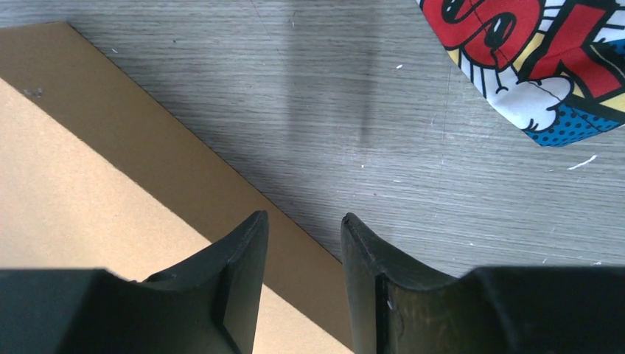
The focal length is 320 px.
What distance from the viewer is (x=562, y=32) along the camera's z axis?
120mm

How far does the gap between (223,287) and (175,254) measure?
0.107 m

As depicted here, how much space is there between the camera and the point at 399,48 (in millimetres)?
144

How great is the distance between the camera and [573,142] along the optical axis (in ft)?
0.447

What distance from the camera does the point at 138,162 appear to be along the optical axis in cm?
15.3

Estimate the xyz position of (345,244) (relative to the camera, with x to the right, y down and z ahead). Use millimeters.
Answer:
(15, 25, 126)

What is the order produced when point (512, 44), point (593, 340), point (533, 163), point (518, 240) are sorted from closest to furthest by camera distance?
point (593, 340)
point (512, 44)
point (533, 163)
point (518, 240)

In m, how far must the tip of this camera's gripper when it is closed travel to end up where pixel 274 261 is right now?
0.045

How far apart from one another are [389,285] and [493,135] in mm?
127

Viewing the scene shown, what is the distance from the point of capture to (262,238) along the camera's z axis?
12.9 cm

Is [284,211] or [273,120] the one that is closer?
[273,120]

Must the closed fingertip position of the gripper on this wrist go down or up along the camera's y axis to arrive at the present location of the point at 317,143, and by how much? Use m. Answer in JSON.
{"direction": "up", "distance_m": 0.039}

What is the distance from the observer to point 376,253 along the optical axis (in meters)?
0.093

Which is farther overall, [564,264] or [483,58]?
[564,264]

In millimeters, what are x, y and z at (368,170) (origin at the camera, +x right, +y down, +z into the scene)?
(34, -6, 183)

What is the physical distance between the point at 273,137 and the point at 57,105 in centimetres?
10.2

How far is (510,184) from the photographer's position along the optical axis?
0.169m

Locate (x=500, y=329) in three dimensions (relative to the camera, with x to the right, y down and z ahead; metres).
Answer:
(0.019, 0.015, 0.032)

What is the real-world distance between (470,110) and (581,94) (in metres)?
0.041

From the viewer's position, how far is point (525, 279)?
0.109 ft

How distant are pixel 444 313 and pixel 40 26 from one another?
21.3cm

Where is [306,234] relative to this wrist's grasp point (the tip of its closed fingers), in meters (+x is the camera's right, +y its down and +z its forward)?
(0.001, 0.019, 0.070)

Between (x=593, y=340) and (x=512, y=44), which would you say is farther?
(x=512, y=44)

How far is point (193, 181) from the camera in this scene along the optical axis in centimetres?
17.2

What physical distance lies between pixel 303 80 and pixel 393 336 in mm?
131

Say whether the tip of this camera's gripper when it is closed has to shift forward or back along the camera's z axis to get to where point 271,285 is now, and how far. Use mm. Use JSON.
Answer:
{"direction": "forward", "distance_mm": 20}

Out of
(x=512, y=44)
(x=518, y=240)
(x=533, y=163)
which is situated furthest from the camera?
(x=518, y=240)
